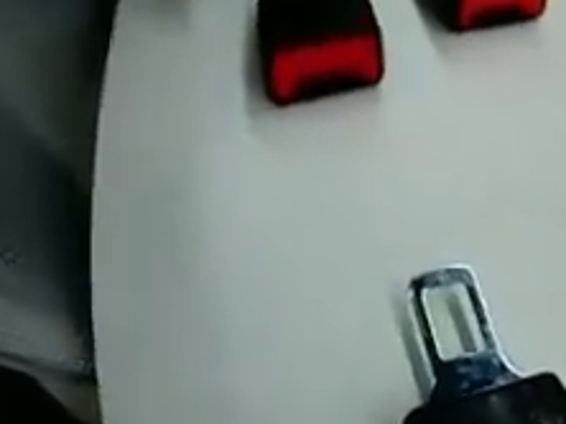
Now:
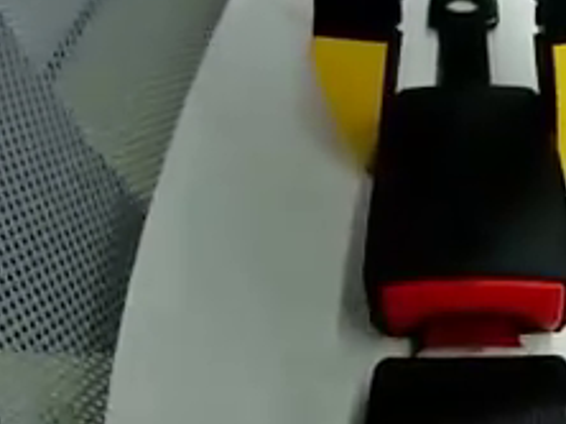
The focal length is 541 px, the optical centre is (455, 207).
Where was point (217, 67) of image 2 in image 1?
[126, 0]
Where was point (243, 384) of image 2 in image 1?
[186, 160]
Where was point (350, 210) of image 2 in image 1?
[240, 53]
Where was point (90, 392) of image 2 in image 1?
[68, 217]
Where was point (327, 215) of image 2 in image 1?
[225, 59]
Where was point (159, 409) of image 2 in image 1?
[127, 196]
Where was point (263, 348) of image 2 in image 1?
[197, 137]
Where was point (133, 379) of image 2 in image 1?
[105, 185]
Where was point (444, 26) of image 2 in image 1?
out of view
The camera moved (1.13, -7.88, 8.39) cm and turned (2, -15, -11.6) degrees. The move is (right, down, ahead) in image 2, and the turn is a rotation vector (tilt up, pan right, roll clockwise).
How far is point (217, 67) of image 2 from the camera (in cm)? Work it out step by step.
Match in image 1: (126, 0)
Lens distortion: too large to triangulate
Depth by eye ≈ 21.1 cm
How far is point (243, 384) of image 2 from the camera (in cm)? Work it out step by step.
Match in image 1: (186, 160)
Lens distortion: too large to triangulate
Depth by eye ≈ 14.1 cm
